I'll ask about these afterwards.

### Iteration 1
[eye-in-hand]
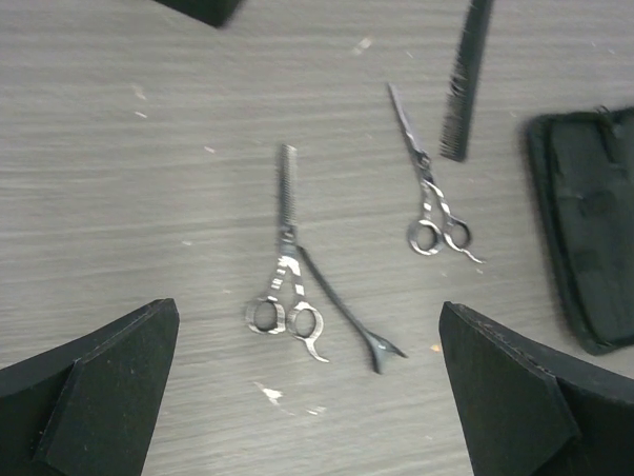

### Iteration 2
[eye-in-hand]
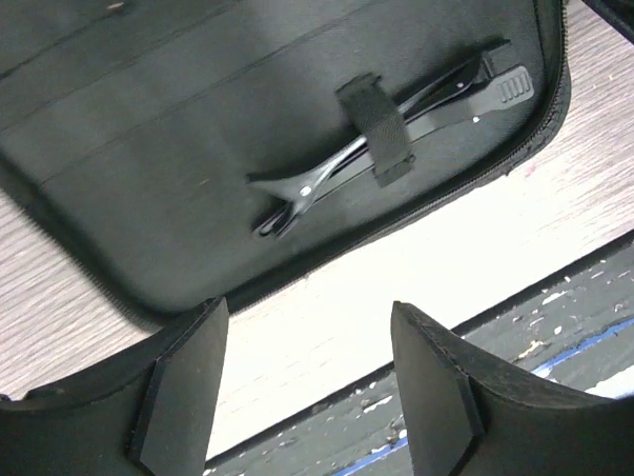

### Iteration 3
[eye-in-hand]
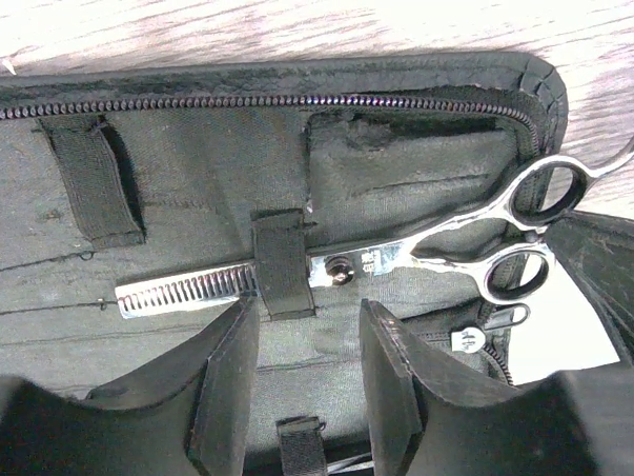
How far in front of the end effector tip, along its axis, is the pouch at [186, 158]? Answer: 0.6 in.
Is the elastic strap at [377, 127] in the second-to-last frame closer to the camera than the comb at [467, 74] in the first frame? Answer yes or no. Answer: Yes.
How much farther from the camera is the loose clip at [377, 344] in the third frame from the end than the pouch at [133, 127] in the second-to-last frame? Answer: 7.4 in.
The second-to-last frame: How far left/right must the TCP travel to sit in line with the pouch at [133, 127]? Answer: Left 2.5 in.
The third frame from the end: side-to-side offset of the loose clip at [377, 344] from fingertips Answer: Right 2.0 in.
